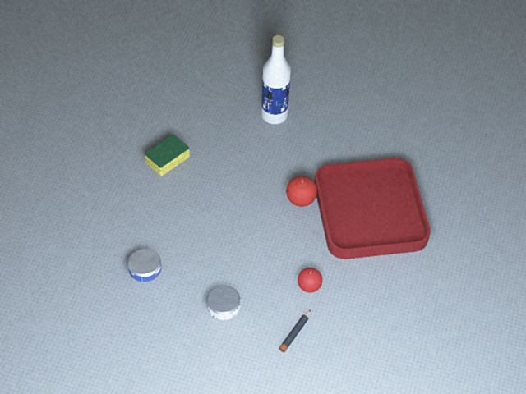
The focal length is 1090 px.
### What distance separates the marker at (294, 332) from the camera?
268 cm.

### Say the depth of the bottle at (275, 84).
297 cm.

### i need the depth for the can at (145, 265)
276 cm.

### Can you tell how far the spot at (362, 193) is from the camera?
296 cm.

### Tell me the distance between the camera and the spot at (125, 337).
268 cm.

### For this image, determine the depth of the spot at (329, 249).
283 cm.

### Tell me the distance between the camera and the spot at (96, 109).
312 cm.

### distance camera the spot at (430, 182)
299 cm.

